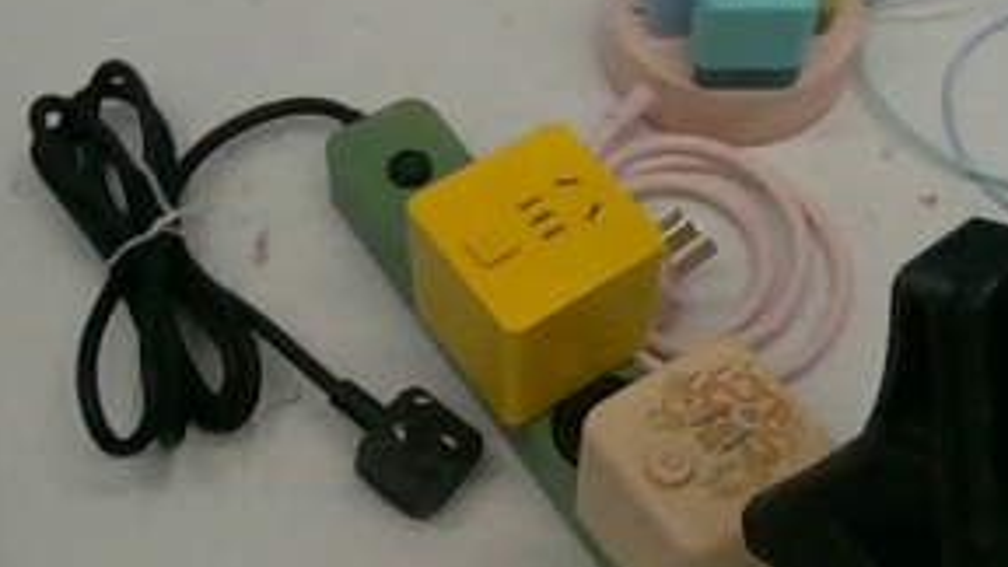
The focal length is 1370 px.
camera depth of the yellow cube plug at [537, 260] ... 40.2 cm
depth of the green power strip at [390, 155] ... 49.5 cm
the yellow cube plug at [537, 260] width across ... 7.9 cm
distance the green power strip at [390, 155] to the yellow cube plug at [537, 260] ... 11.8 cm
